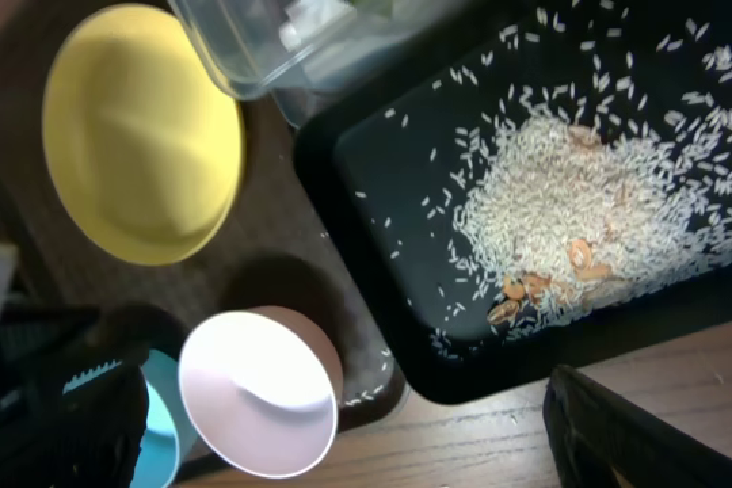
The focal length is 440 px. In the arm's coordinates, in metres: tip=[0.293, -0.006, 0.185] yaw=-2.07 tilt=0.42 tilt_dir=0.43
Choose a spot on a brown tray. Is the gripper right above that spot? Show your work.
Brown tray: at (270, 263)
Where the gripper would land: (447, 245)
Gap right in the image ≈ -0.127 m
Gap up in the image ≈ -0.022 m
Image right, in the arm's axes = (cos(yaw), sin(yaw)) = (cos(-2.07), sin(-2.07)) = (-0.479, -0.878)
Image up, in the arm's axes = (-sin(yaw), cos(yaw)) = (0.878, -0.479)
Move = gap right × image right + gap up × image up = -0.127 × (-0.479, -0.878) + (-0.022) × (0.878, -0.479) = (0.042, 0.122) m
New position = tip + move = (0.293, -0.006) + (0.042, 0.122) = (0.335, 0.116) m
Length of the move = √(0.042² + 0.122²) = 0.129 m
Lined up (within 0.02 m)? 0.129 ≥ 0.02, so no
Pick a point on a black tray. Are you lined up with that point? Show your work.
Black tray: at (351, 156)
Where the gripper would land: (447, 245)
Gap right in the image ≈ -0.065 m
Gap up in the image ≈ 0.056 m
Image right, in the arm's axes = (cos(yaw), sin(yaw)) = (cos(-2.07), sin(-2.07)) = (-0.479, -0.878)
Image up, in the arm's axes = (-sin(yaw), cos(yaw)) = (0.878, -0.479)
Move = gap right × image right + gap up × image up = -0.065 × (-0.479, -0.878) + 0.056 × (0.878, -0.479) = (0.080, 0.030) m
New position = tip + move = (0.293, -0.006) + (0.080, 0.030) = (0.373, 0.024) m
Length of the move = √(0.080² + 0.030²) = 0.085 m
Lined up (within 0.02 m)? 0.085 ≥ 0.02, so no
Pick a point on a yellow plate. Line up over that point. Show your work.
Yellow plate: at (144, 137)
Where the gripper would land: (447, 245)
Gap right in the image ≈ -0.234 m
Gap up in the image ≈ 0.070 m
Image right, in the arm's axes = (cos(yaw), sin(yaw)) = (cos(-2.07), sin(-2.07)) = (-0.479, -0.878)
Image up, in the arm's axes = (-sin(yaw), cos(yaw)) = (0.878, -0.479)
Move = gap right × image right + gap up × image up = -0.234 × (-0.479, -0.878) + 0.070 × (0.878, -0.479) = (0.174, 0.172) m
New position = tip + move = (0.293, -0.006) + (0.174, 0.172) = (0.467, 0.166) m
Length of the move = √(0.174² + 0.172²) = 0.245 m
Lined up before the move (within 0.02 m)? 0.245 ≥ 0.02, so no
